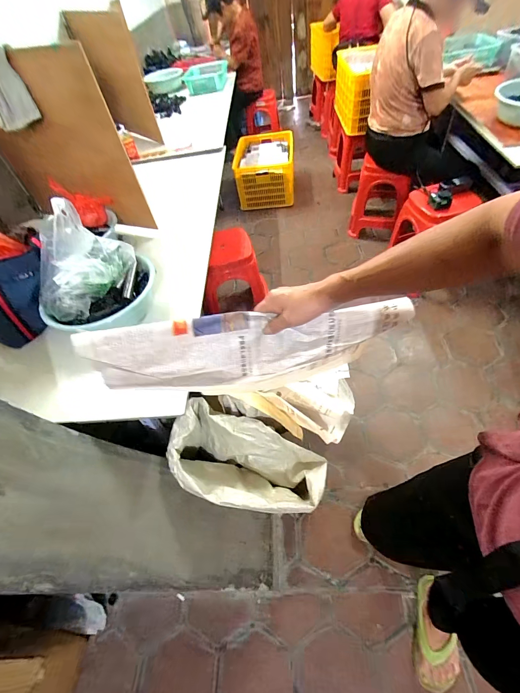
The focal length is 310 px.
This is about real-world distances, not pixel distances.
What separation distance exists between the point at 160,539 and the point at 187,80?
2739mm

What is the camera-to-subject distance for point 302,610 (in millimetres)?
962

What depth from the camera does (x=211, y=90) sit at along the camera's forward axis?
7.038 ft

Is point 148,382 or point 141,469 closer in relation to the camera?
point 148,382

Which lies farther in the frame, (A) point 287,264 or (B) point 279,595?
(A) point 287,264

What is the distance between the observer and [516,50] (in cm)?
135.1

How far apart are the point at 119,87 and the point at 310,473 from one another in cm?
192.2

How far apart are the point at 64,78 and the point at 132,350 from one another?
86.5cm

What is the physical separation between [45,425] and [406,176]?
1907mm

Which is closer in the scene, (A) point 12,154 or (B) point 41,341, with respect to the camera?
(B) point 41,341

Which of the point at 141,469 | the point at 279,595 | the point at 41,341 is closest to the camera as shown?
the point at 141,469

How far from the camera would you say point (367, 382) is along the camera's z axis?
1389 mm

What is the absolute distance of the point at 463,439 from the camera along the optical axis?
45.82 inches

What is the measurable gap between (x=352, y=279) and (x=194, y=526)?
0.693 metres

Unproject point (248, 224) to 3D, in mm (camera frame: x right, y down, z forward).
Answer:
(-91, -939, 2424)

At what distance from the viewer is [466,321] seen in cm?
157.4

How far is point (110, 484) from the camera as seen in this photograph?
2.266ft

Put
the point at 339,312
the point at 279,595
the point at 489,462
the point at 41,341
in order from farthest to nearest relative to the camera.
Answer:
the point at 279,595 > the point at 41,341 > the point at 339,312 > the point at 489,462

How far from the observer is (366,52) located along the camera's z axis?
6.819ft

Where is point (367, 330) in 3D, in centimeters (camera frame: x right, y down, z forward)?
(18.1, -2.7, 53.1)

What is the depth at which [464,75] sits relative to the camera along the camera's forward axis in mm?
1348

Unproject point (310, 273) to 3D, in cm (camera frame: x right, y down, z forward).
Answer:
(34.0, -49.7, 212.7)

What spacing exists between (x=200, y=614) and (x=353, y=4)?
8.880 feet
